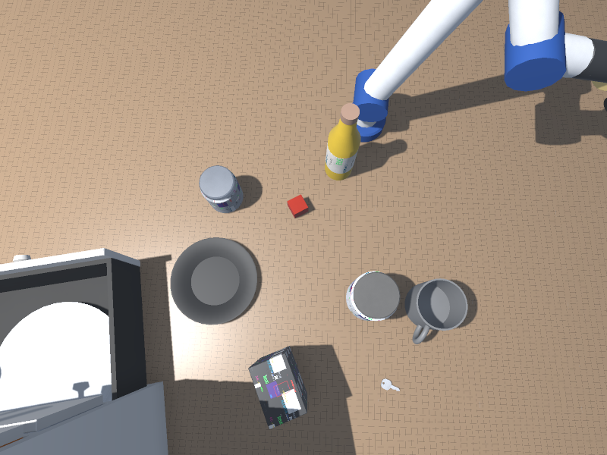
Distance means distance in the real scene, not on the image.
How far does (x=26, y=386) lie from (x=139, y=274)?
0.283m

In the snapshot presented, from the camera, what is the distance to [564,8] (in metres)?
0.926

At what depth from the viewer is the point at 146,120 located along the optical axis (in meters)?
0.861

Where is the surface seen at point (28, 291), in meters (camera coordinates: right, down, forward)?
(-0.548, 0.128, 0.753)

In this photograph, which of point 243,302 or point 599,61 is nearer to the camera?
point 599,61

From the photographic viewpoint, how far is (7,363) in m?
0.708

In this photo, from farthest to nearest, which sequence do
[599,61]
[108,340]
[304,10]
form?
[304,10]
[108,340]
[599,61]

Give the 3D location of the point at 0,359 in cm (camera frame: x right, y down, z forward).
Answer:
(-56.5, 24.6, 70.5)

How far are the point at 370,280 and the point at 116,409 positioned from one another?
1.446ft

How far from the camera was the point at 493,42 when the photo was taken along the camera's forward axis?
0.904m

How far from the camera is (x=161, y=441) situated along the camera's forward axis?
681mm

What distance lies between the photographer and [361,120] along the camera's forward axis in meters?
0.767

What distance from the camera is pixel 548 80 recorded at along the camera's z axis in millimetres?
497

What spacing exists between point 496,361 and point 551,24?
0.581 meters

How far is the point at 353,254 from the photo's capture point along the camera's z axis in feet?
2.576

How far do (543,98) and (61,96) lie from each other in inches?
43.83

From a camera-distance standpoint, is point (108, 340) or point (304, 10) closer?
point (108, 340)

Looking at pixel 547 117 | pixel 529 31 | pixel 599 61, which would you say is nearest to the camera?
pixel 529 31

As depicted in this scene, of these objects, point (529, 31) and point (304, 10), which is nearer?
point (529, 31)

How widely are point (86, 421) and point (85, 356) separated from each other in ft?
0.941

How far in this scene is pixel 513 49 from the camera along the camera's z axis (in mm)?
490

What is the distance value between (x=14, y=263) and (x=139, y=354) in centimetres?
25.9

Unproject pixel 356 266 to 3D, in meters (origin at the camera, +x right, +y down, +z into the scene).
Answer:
(0.110, 0.080, 0.779)
